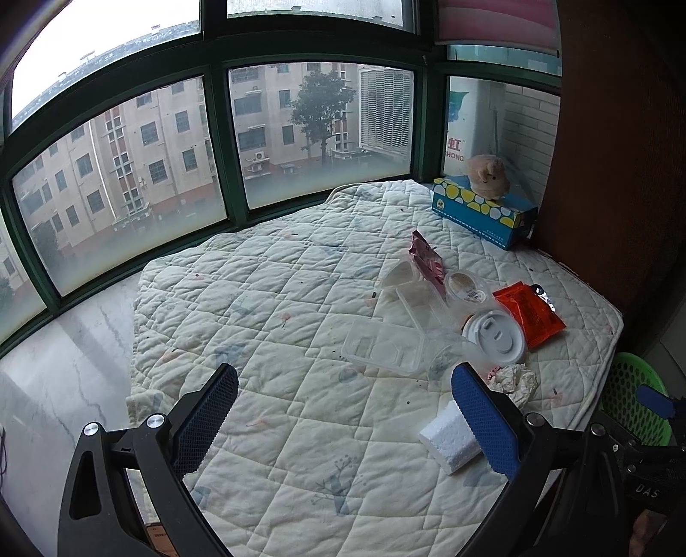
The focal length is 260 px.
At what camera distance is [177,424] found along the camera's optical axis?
0.213ft

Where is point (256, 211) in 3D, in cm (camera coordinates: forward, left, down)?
(63.5, 22.3, -20.5)

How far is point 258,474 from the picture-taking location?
0.205 metres

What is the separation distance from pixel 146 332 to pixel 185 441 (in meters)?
0.394

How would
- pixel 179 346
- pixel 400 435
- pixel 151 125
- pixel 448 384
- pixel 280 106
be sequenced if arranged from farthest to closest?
pixel 280 106, pixel 151 125, pixel 179 346, pixel 448 384, pixel 400 435

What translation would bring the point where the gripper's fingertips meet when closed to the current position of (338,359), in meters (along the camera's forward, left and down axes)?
(0.185, 0.005, 0.048)

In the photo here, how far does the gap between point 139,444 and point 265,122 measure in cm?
66.4

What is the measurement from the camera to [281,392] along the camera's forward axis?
0.281 meters

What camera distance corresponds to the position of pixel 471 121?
0.790 metres

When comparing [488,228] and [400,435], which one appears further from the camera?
[488,228]

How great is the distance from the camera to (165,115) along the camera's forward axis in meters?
0.382

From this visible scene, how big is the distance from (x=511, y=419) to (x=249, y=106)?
67.8 cm

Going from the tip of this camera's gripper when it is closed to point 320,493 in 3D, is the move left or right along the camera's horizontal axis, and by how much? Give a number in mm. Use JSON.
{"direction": "left", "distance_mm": 21}

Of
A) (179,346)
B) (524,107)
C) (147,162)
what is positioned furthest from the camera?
(524,107)

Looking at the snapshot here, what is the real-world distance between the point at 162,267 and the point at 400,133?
0.782 metres

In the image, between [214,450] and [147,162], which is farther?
[147,162]

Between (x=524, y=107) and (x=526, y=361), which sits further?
(x=524, y=107)

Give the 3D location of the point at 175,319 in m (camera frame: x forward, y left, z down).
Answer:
(0.368, 0.273, 0.047)

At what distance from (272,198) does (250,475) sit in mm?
632

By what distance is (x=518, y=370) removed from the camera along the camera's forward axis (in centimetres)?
22.5

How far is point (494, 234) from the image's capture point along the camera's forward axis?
1.590ft

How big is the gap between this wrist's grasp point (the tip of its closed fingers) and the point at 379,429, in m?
0.161

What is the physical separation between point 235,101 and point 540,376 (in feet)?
2.499

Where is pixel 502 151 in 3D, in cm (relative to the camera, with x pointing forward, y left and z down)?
(91.0, -72.7, -63.7)

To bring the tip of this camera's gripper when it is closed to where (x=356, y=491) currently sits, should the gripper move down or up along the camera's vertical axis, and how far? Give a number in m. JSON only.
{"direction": "down", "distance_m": 0.151}

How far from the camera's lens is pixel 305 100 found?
532 mm

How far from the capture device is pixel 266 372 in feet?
0.989
